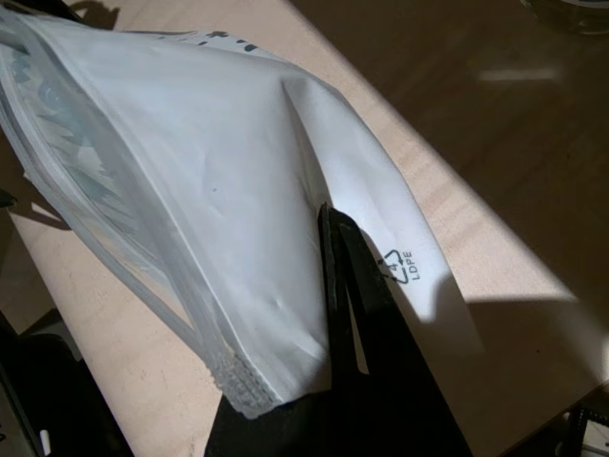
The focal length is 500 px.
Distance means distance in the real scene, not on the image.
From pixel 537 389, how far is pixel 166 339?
0.16 m

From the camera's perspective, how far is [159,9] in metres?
0.28

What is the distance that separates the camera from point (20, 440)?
36.7 cm

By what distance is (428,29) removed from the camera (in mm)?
231

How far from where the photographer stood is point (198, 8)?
0.27 metres

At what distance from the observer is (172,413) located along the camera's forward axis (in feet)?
0.74

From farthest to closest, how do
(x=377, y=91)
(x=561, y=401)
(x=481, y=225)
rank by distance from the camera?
(x=377, y=91), (x=481, y=225), (x=561, y=401)

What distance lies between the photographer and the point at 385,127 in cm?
22.7

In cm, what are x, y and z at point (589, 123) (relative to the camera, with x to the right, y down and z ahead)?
(11.3, -4.2, 20.5)

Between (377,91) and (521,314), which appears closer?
(521,314)

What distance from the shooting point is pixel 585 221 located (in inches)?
7.79

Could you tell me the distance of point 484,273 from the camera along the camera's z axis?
20.3 cm

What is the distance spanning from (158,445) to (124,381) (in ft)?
0.12

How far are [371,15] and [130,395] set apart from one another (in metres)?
0.22

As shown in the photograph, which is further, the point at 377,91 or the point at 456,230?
the point at 377,91

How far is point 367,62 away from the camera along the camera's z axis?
236 millimetres

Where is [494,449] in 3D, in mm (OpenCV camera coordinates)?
(71, 83, 189)

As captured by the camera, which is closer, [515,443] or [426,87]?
[515,443]

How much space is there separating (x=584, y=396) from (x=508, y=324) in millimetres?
35

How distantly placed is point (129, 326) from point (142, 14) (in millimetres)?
177

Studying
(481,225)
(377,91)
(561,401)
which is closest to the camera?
(561,401)

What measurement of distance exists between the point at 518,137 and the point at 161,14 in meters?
0.20

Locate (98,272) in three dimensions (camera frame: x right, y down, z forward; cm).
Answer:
(-10.7, 2.3, 25.2)
